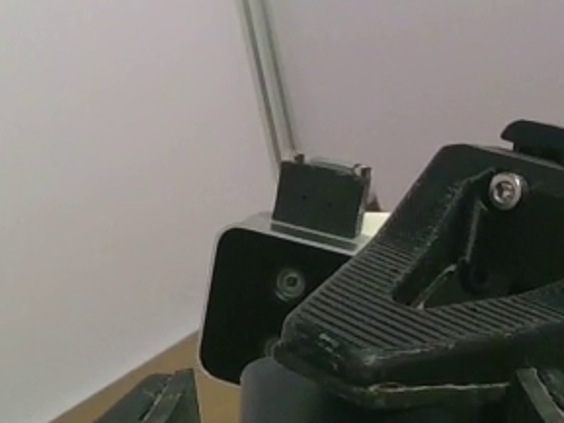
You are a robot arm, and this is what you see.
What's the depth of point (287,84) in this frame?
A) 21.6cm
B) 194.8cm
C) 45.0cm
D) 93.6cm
D
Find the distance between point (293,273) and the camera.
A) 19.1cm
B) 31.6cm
A
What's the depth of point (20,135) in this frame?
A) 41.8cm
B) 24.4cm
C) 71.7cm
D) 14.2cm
C
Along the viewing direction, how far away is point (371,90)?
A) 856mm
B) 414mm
A
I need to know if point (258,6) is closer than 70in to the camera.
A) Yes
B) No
A
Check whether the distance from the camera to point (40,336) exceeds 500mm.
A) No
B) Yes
B
